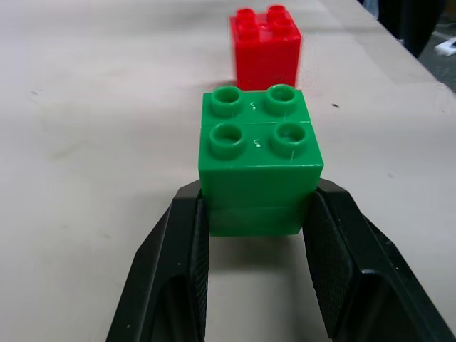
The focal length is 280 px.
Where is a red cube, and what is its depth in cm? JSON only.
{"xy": [266, 38], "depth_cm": 12.8}
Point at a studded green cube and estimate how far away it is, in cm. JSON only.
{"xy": [260, 165], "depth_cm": 7.4}
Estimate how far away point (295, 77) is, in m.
0.14
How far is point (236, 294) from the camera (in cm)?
9.1
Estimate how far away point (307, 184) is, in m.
0.08
